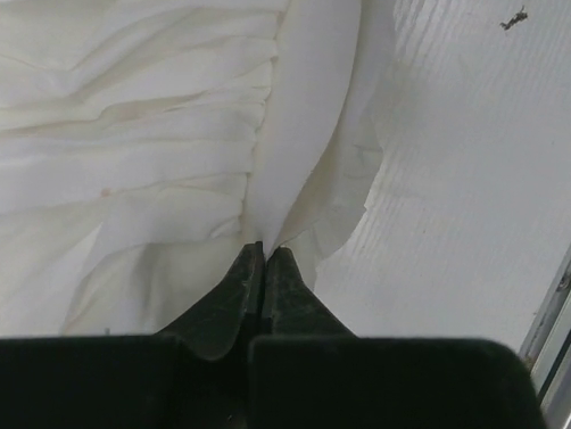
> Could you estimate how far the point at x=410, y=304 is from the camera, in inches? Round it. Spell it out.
Nine inches.
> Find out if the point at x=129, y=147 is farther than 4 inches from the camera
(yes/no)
Yes.
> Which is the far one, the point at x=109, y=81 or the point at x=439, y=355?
The point at x=109, y=81.
